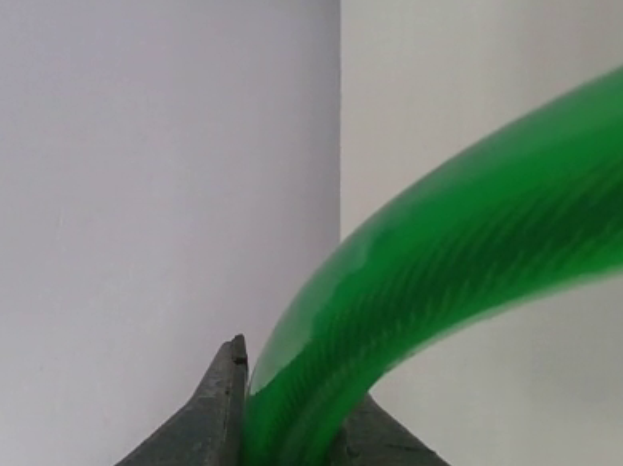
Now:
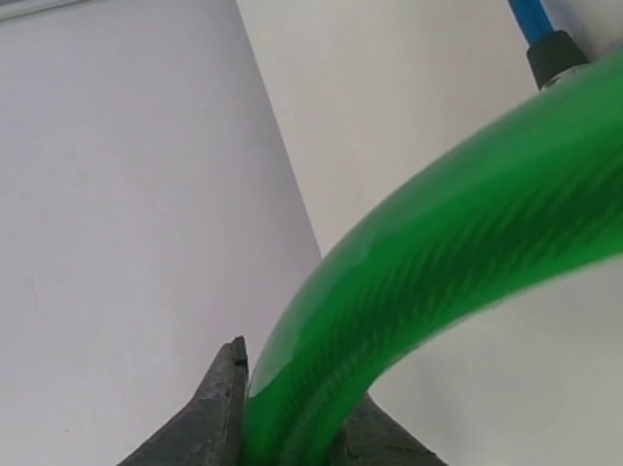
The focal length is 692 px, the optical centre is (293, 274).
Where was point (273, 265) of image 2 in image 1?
[288, 280]
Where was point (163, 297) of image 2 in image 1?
[174, 275]
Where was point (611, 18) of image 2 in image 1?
out of view
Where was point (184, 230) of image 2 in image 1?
[215, 218]
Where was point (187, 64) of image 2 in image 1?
[271, 63]
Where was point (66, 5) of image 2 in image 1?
out of view
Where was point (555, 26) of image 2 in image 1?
out of view
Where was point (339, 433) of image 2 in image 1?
on the gripper
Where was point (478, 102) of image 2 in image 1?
hidden
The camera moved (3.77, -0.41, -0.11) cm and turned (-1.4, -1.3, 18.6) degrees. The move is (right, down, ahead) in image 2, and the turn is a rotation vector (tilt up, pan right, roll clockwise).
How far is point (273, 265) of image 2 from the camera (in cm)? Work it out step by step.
Match in image 1: (288, 280)
Lens distortion: small
Without the rotation = (288, 280) rotated by (1.4, 1.3, -18.6) degrees = (303, 262)
Shift in x = 303 - 273 = 30 px
Pixels from centre = 303 - 293 = 10 px
Depth = (focal length * move right - pixels from centre * move ahead) / shift = (692 * 3.77 - 10 * (-0.11)) / 30 = (2608.84 - (-1.1)) / 30 = 2609.94 / 30 = 87.0 cm
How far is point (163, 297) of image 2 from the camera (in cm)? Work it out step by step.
Match in image 1: (174, 275)
Lens distortion: small
Without the rotation = (174, 275) rotated by (1.4, 1.3, -18.6) degrees = (194, 294)
Shift in x = 194 - 163 = 31 px
Pixels from centre = 194 - 293 = -99 px
Depth = (focal length * move right - pixels from centre * move ahead) / shift = (692 * 3.77 - (-99) * (-0.11)) / 31 = (2608.84 - 10.89) / 31 = 2597.95 / 31 = 83.8 cm
